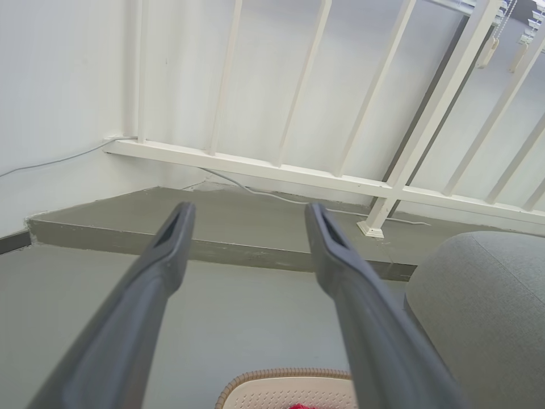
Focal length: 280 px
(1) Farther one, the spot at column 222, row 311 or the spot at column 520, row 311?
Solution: the spot at column 222, row 311
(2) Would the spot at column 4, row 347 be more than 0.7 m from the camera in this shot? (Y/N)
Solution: N
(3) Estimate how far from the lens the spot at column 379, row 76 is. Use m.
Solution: 0.712 m
